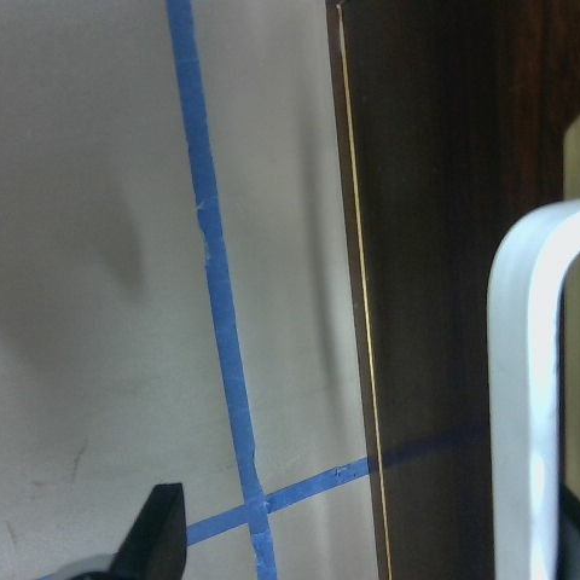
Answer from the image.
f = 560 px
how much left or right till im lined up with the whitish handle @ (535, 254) 35 millimeters to the right
